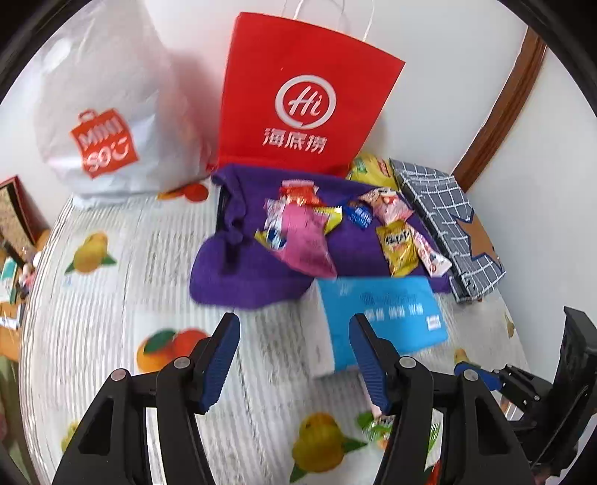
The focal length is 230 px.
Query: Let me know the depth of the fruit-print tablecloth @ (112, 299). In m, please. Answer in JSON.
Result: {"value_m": 0.193}
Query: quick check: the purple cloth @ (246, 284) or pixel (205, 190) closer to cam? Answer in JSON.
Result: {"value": "purple cloth @ (246, 284)"}
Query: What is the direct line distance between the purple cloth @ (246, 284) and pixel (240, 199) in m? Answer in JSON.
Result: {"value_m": 0.144}
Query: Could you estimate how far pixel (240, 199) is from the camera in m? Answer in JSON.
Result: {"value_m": 0.306}
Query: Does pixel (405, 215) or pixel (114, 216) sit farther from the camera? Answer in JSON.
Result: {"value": "pixel (405, 215)"}
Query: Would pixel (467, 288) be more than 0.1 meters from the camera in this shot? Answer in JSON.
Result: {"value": true}
